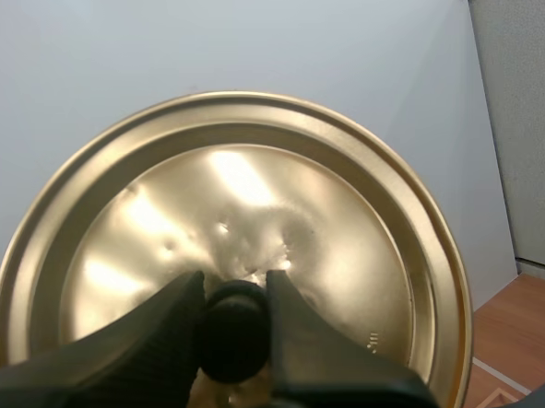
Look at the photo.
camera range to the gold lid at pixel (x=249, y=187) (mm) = 141
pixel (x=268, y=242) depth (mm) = 140
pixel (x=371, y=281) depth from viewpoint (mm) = 140
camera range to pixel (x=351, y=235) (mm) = 141
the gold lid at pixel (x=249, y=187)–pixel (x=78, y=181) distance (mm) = 64
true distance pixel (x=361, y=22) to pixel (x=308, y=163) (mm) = 484
